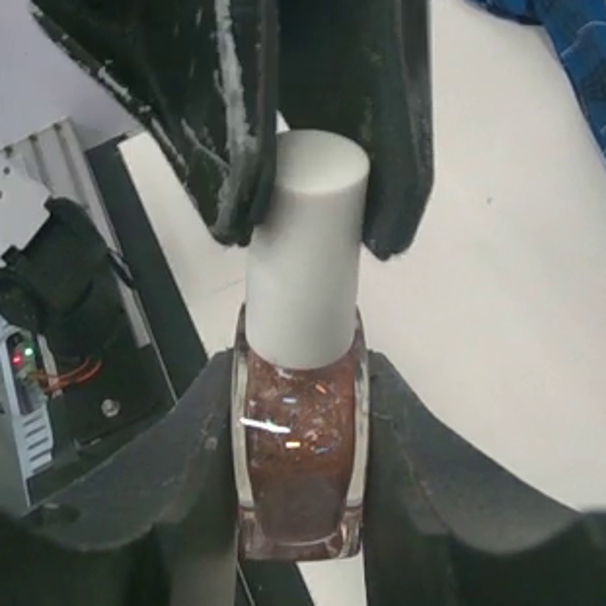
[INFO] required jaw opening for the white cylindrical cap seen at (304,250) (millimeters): 15
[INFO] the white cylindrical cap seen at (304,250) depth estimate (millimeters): 99
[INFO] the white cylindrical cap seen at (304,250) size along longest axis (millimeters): 34
